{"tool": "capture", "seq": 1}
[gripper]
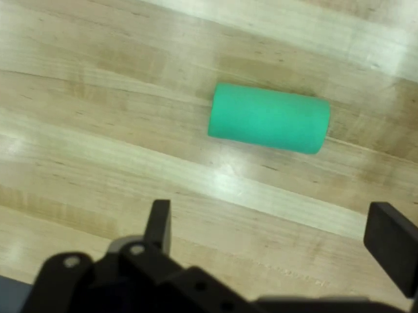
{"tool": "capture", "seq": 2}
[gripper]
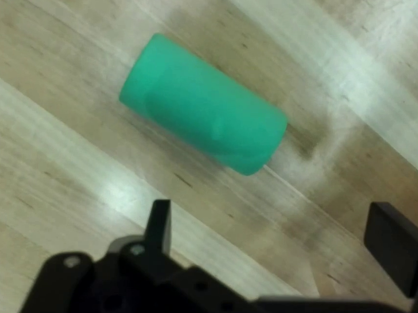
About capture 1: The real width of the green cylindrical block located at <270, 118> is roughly 3.6 cm.
